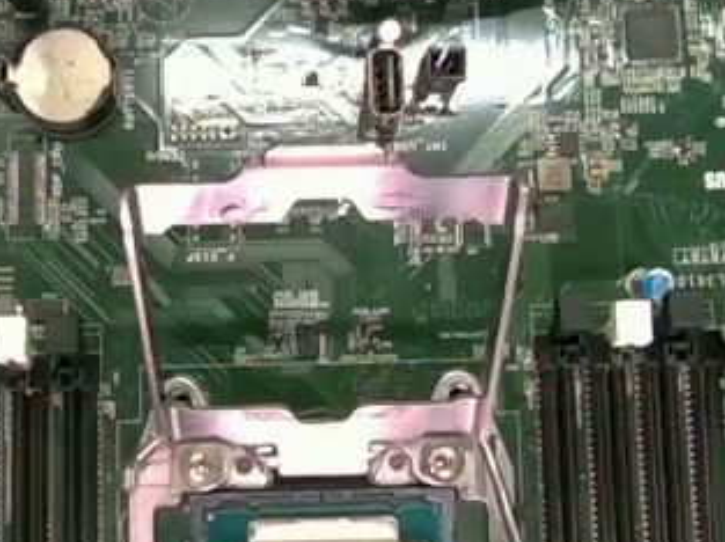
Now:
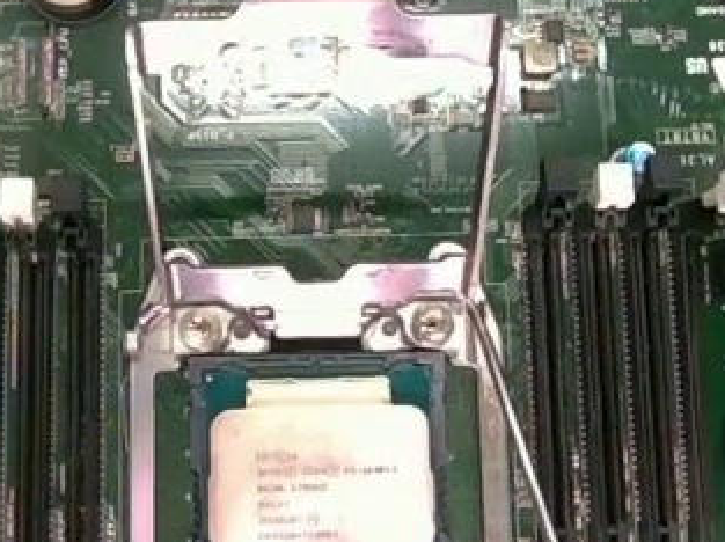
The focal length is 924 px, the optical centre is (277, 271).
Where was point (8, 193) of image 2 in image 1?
[0, 331]
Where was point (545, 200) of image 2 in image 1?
[559, 335]
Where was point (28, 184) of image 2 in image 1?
[22, 321]
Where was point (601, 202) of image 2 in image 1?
[617, 340]
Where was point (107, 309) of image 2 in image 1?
[104, 440]
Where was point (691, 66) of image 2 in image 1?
[710, 180]
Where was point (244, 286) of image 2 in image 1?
[246, 425]
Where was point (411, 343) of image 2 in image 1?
[419, 480]
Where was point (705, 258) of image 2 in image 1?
[724, 391]
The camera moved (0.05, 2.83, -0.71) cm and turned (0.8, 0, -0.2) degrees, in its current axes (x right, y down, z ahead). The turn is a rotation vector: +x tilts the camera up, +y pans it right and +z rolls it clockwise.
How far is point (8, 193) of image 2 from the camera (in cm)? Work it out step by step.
Same point in image 1: (0, 331)
Lens distortion: small
With the camera's turn undone = (0, 331) rotated by (-0.8, 0, 0.2) degrees = (-1, 343)
Disparity in y = 343 − 193 = 150 px
Pixels from centre = 343 − 271 = 72 px
Depth = (focal length × move down − pixels from centre × move ahead) / disparity = (924 × 2.83 − 72 × (-0.71)) / 150 = (2614.92 − (-51.12)) / 150 = 2666.04 / 150 = 17.8 cm
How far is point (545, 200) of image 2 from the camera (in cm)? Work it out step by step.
Same point in image 1: (559, 335)
Lens distortion: small
With the camera's turn undone = (559, 335) rotated by (-0.8, 0, 0.2) degrees = (559, 349)
Disparity in y = 349 − 200 = 149 px
Pixels from centre = 349 − 271 = 78 px
Depth = (focal length × move down − pixels from centre × move ahead) / disparity = (924 × 2.83 − 78 × (-0.71)) / 149 = (2614.92 − (-55.38)) / 149 = 2670.3 / 149 = 17.9 cm
